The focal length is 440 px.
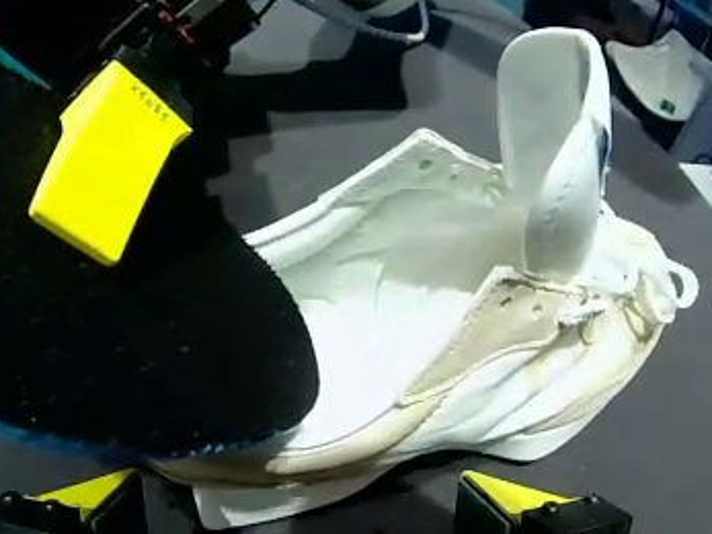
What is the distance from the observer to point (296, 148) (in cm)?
31.7

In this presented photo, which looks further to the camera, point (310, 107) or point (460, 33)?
point (460, 33)

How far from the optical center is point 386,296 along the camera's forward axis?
171 millimetres

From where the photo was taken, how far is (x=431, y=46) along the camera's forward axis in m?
0.460

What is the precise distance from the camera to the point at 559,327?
13.0 cm

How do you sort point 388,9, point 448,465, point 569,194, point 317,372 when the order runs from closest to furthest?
point 569,194 → point 317,372 → point 448,465 → point 388,9

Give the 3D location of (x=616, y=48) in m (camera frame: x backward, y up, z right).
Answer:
(-1.516, 1.016, 1.174)

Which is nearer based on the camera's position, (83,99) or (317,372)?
(83,99)

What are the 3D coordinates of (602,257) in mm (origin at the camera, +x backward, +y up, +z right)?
(-143, 6, 91)

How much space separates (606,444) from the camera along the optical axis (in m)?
0.192

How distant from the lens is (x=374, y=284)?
0.560ft

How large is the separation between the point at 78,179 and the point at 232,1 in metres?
0.095

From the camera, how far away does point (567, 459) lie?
188mm

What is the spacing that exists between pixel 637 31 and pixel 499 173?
3.936m

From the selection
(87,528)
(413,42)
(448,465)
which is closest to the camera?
(87,528)

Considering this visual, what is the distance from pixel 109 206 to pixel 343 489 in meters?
0.145

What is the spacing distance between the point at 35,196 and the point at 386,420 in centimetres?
9.9

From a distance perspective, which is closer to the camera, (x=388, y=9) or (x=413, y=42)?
(x=388, y=9)

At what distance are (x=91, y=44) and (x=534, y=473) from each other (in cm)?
26.6

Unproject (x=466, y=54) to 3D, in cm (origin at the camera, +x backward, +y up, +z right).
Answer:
(-45.6, 25.1, 13.2)

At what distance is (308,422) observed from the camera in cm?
11.5

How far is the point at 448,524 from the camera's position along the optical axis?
0.168m

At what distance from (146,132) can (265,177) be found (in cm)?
21.6
